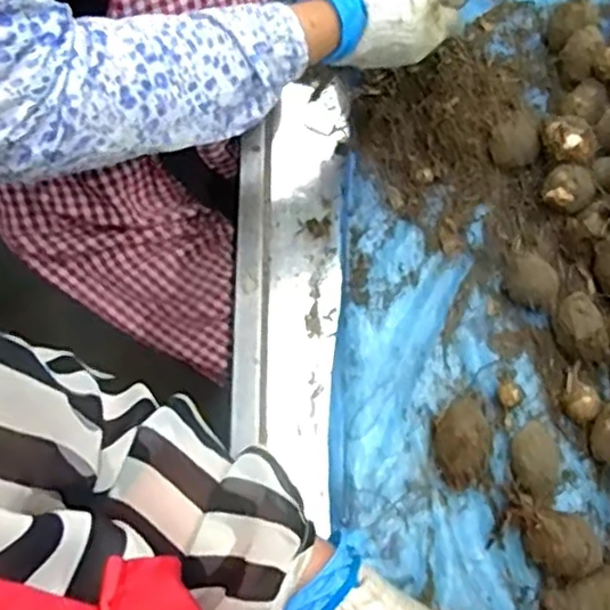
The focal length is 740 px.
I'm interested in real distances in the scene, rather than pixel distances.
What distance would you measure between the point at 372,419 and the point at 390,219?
0.167 metres

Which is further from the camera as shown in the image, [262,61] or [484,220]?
[484,220]

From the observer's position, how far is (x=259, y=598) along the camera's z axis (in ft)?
1.202

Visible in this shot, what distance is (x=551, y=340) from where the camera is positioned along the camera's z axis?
561mm

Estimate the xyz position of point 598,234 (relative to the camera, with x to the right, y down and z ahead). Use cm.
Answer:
(23.3, -5.6, 56.5)

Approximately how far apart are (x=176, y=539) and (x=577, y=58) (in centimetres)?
51.7

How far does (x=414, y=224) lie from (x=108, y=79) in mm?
278

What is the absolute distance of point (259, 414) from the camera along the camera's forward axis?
55.0 centimetres

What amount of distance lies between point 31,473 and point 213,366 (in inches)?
14.97

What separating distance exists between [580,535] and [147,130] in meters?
0.374

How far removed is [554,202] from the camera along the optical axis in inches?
22.73

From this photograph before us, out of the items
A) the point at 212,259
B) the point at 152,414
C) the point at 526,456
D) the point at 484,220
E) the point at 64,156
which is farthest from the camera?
the point at 212,259

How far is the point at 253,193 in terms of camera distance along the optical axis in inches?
24.20

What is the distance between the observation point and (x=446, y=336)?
56.9 cm

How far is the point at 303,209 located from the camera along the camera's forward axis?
618mm

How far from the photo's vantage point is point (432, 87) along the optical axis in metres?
0.621

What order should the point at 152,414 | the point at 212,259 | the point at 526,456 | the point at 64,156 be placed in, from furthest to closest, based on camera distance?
the point at 212,259 > the point at 526,456 > the point at 64,156 > the point at 152,414

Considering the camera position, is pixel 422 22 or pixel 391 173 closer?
pixel 422 22

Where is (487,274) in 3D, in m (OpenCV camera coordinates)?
(0.148, -0.025, 0.589)

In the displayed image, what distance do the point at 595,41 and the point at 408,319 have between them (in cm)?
30.5

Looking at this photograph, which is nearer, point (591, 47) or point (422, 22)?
point (422, 22)

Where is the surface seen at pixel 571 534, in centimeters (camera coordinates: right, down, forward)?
(17.6, 15.0, 48.2)

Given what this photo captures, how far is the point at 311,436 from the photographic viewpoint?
1.813ft
